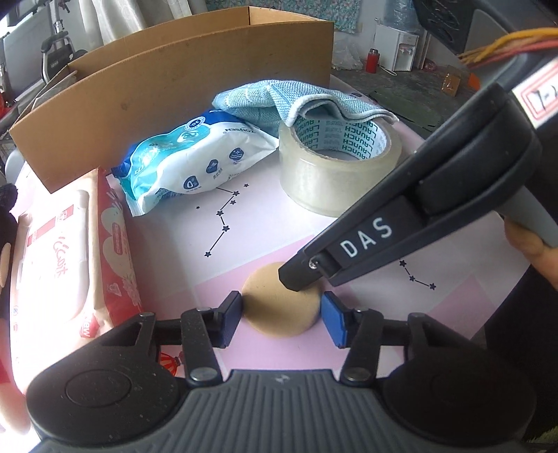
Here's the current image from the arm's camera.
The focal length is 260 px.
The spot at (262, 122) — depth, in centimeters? 23.3
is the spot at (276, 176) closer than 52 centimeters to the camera yes
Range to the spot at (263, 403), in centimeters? 4.9
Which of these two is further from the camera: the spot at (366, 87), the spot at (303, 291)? spot at (366, 87)
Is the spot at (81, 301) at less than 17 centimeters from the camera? yes
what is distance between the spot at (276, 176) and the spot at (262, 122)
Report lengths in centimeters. 5.6
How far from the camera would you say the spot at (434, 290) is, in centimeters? 17.1
